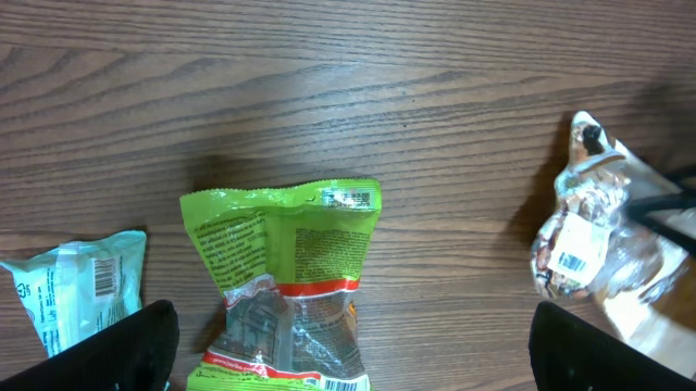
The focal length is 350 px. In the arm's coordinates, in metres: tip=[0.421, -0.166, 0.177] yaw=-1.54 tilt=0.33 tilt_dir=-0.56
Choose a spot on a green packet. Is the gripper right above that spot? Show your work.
Green packet: at (281, 238)
Where the gripper would land: (303, 201)
Gap right in the image ≈ -0.018 m
Gap up in the image ≈ -0.023 m
Image right, in the arm's axes = (cos(yaw), sin(yaw)) = (cos(-1.54), sin(-1.54)) = (0.031, -1.000)
Image up, in the arm's axes = (-sin(yaw), cos(yaw)) = (1.000, 0.031)
Move = gap right × image right + gap up × image up = -0.018 × (0.031, -1.000) + (-0.023) × (1.000, 0.031) = (-0.024, 0.017) m
New position = tip + move = (0.421, -0.166) + (-0.024, 0.017) = (0.397, -0.149) m
Length of the move = √((-0.024)² + 0.017²) = 0.029 m
Lined up (within 0.02 m)? 0.029 ≥ 0.02, so no
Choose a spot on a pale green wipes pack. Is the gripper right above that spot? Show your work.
Pale green wipes pack: at (78, 281)
Where the gripper would land: (303, 201)
Gap right in the image ≈ -0.148 m
Gap up in the image ≈ -0.047 m
Image right, in the arm's axes = (cos(yaw), sin(yaw)) = (cos(-1.54), sin(-1.54)) = (0.031, -1.000)
Image up, in the arm's axes = (-sin(yaw), cos(yaw)) = (1.000, 0.031)
Move = gap right × image right + gap up × image up = -0.148 × (0.031, -1.000) + (-0.047) × (1.000, 0.031) = (-0.052, 0.147) m
New position = tip + move = (0.421, -0.166) + (-0.052, 0.147) = (0.369, -0.019) m
Length of the move = √((-0.052)² + 0.147²) = 0.156 m
Lined up (within 0.02 m)? 0.156 ≥ 0.02, so no
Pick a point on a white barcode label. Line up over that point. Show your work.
White barcode label: at (579, 254)
Where the gripper would land: (303, 201)
Gap right in the image ≈ 0.217 m
Gap up in the image ≈ -0.044 m
Image right, in the arm's axes = (cos(yaw), sin(yaw)) = (cos(-1.54), sin(-1.54)) = (0.031, -1.000)
Image up, in the arm's axes = (-sin(yaw), cos(yaw)) = (1.000, 0.031)
Move = gap right × image right + gap up × image up = 0.217 × (0.031, -1.000) + (-0.044) × (1.000, 0.031) = (-0.037, -0.218) m
New position = tip + move = (0.421, -0.166) + (-0.037, -0.218) = (0.384, -0.384) m
Length of the move = √((-0.037)² + (-0.218)²) = 0.221 m
Already lined up (within 0.02 m)? 0.221 ≥ 0.02, so no
